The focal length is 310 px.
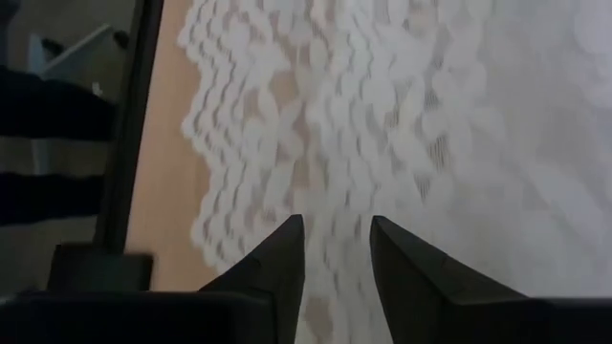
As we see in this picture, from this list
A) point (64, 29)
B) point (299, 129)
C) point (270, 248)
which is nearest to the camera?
point (270, 248)

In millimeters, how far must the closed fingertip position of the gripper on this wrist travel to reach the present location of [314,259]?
30

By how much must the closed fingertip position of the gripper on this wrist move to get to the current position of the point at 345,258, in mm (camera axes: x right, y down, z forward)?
(5, 17, 20)

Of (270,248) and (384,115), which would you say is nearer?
(270,248)

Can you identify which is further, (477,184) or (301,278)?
(477,184)

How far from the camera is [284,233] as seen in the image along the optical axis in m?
0.087

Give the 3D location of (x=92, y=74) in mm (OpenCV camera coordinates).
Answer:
(-829, -385, 1186)

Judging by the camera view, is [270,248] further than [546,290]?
No

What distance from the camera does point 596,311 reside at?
35mm

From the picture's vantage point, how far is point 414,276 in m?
0.070

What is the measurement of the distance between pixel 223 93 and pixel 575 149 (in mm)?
153

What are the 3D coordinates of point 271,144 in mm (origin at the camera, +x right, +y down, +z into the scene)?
(-17, -14, 146)

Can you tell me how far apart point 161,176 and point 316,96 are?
89 millimetres

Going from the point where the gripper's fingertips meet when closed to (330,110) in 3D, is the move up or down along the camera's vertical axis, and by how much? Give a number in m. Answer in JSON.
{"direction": "up", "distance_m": 0.047}

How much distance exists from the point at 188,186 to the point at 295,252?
0.307 feet

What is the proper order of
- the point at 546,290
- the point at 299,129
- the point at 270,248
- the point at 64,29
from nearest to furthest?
the point at 270,248 < the point at 546,290 < the point at 299,129 < the point at 64,29

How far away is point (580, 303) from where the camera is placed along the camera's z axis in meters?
0.035

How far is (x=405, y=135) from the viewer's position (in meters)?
0.132

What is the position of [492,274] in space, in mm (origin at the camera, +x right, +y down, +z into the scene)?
(69, 38, 115)

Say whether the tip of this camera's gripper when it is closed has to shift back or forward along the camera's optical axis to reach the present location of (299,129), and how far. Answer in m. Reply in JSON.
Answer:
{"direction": "forward", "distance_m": 0.035}

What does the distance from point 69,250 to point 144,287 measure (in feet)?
0.153

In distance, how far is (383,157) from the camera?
132 millimetres

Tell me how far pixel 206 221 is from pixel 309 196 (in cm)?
5.1

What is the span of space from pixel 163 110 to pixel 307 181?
90mm

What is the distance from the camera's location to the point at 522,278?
0.112 metres

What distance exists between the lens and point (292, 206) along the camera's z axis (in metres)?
0.138

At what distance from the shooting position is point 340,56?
0.478ft
